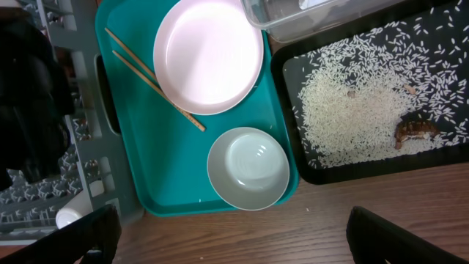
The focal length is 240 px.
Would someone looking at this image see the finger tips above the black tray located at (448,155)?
no
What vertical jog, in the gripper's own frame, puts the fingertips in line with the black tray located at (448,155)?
7.1 centimeters down
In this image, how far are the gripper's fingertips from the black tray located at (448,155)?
around 31.6 centimeters
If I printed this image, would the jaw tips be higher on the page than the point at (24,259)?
yes
